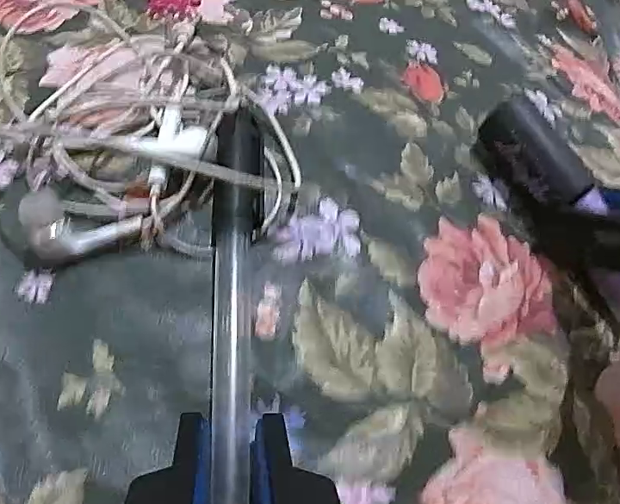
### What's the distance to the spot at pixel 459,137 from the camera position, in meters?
0.19 m, roughly.

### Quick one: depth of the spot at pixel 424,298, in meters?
The depth is 0.15 m.

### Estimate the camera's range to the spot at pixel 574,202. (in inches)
The depth is 6 in.

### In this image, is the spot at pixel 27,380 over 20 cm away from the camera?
No.

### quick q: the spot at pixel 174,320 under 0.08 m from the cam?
No.

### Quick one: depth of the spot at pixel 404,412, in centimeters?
About 13 cm.

